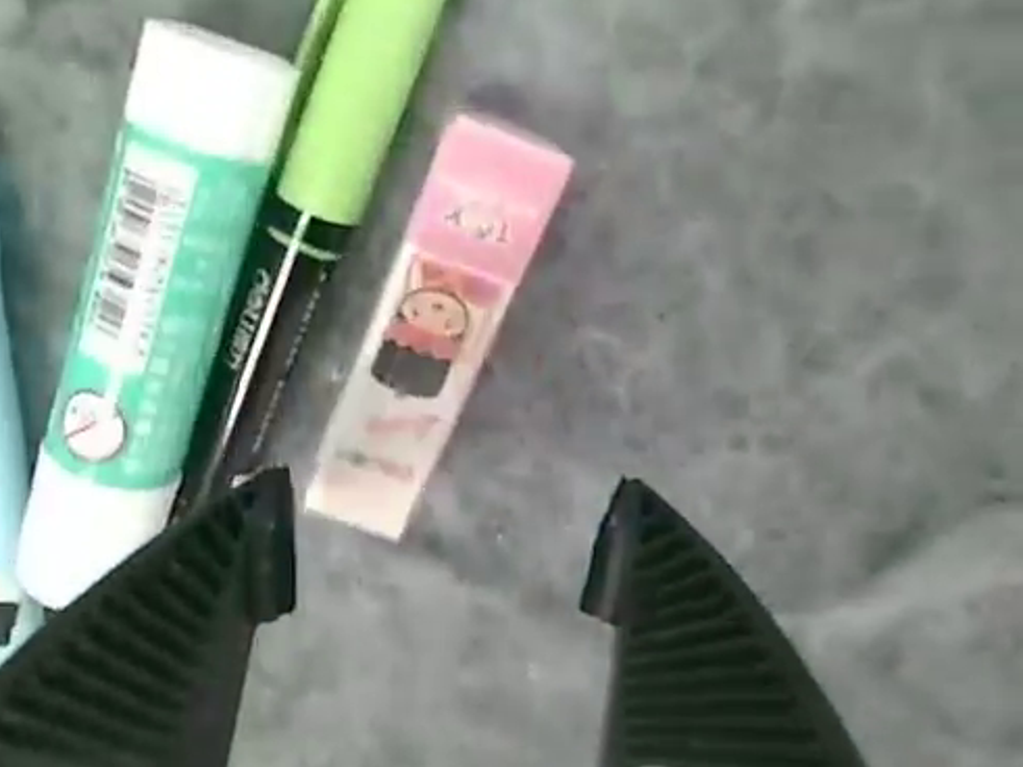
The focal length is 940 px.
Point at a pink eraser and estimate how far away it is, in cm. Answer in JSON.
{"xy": [492, 188], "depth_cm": 11.8}
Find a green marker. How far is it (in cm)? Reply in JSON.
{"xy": [367, 40], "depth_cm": 11.5}
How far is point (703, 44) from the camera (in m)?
0.125
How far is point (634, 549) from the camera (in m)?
0.112
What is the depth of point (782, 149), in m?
0.129
